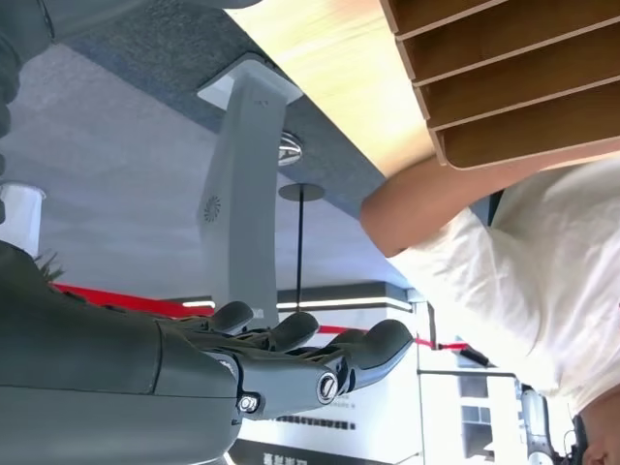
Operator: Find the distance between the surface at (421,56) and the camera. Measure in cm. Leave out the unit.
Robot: 21.9
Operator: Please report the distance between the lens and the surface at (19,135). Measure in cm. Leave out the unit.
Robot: 174.6
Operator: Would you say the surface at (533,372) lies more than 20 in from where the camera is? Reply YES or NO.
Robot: YES
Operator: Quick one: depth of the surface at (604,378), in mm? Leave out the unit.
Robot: 643
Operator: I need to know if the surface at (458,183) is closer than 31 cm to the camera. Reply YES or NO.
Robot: NO
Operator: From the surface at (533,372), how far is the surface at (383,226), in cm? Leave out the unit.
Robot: 34.0
